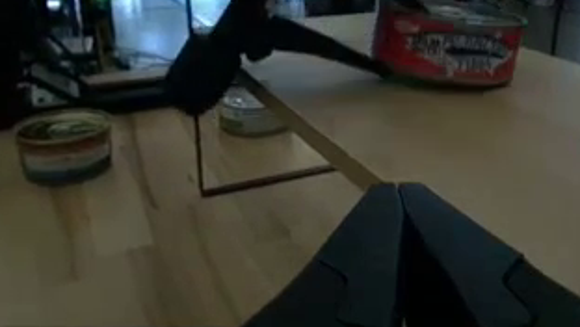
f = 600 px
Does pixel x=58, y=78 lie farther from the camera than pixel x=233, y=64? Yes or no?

Yes

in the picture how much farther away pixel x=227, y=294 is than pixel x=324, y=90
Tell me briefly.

by 77 mm

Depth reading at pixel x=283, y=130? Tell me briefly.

Estimated at 657 mm.

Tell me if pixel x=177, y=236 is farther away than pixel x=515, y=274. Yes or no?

Yes

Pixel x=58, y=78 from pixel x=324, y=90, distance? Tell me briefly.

About 518 mm, straight-line.

